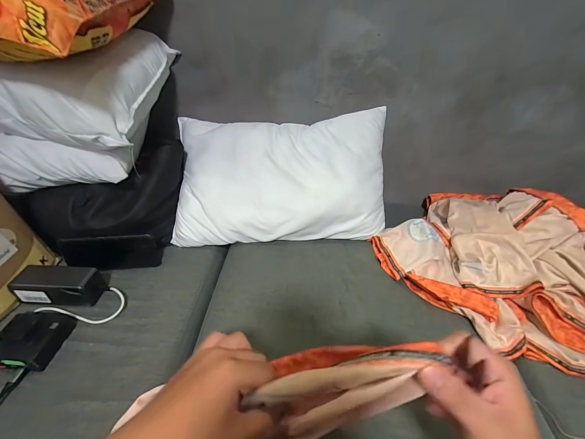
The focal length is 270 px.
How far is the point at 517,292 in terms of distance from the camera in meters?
0.51

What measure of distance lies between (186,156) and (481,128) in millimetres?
785

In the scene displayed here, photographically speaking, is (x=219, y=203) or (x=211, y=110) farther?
(x=211, y=110)

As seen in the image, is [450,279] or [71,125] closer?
[71,125]

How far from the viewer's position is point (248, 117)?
69.9 centimetres

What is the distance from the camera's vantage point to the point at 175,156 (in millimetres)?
609

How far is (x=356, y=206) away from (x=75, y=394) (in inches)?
22.26

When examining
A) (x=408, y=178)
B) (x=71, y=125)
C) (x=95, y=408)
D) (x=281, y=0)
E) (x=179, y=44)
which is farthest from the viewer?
(x=408, y=178)

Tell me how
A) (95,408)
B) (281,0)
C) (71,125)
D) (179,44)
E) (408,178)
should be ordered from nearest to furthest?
(95,408), (71,125), (281,0), (179,44), (408,178)

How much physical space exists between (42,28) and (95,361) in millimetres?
453

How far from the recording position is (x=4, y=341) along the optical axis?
1.315 ft

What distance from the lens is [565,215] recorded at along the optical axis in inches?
22.29

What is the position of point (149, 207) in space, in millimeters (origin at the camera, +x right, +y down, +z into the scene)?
(-291, -24, 560)

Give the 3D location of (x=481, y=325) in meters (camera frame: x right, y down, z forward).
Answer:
(0.328, 0.184, 0.478)

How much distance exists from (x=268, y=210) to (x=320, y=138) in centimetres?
20.3

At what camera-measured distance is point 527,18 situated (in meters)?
0.61

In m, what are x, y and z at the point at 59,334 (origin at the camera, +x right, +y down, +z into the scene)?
(-0.363, 0.179, 0.429)

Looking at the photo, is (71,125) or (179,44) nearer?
(71,125)

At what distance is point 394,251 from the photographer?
0.61 meters

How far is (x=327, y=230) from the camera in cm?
61.9

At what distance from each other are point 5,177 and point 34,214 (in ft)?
0.26

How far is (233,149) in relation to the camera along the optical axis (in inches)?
24.19

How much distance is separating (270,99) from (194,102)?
18.5cm
